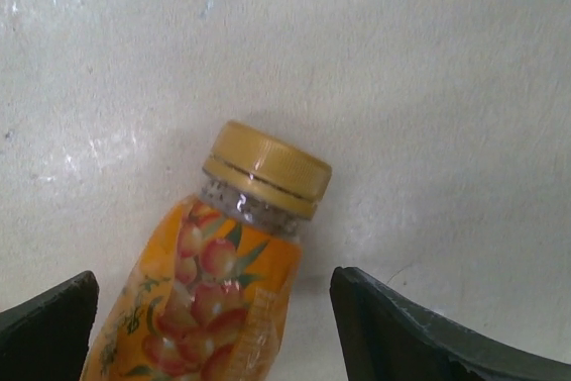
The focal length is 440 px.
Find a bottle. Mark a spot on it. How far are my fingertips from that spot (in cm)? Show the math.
Where the fingertips would meet: at (222, 274), depth: about 14.8 cm
Bottle: at (186, 347), depth: about 12.0 cm
Forward = object depth - fingertip depth = 12.0 - 14.8 = -2.8 cm
Right of the fingertips: about -0.9 cm
Down from the fingertips: about 1.5 cm
Distance = sqrt(forward^2 + right^2 + down^2) = sqrt((-2.8)^2 + (-0.9)^2 + 1.5^2) = 3.3 cm
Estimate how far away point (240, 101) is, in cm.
16.6
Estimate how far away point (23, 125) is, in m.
0.169
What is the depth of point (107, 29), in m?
0.161
